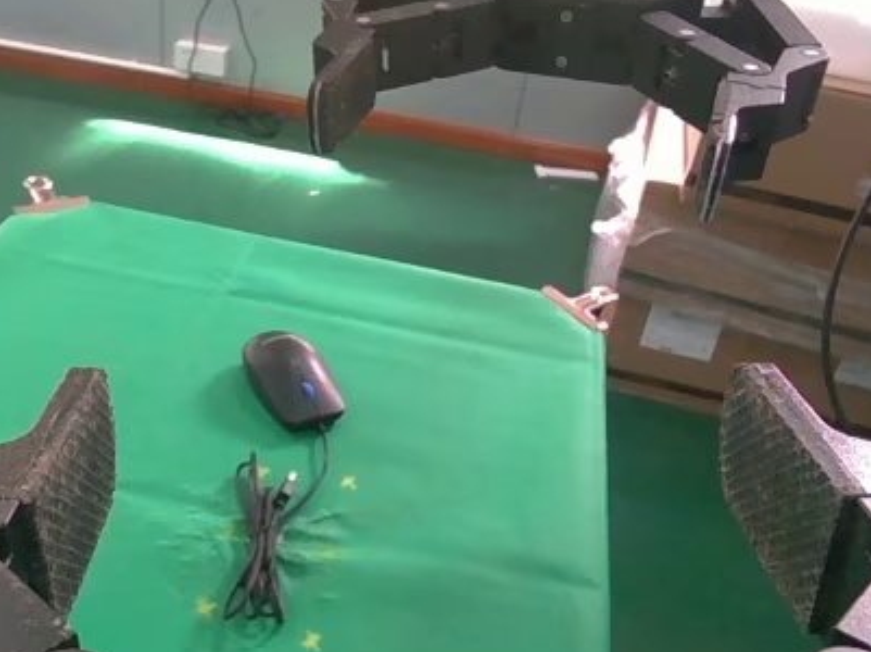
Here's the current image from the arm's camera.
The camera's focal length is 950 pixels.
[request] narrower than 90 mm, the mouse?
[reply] Yes
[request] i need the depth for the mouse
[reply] Approx. 734 mm
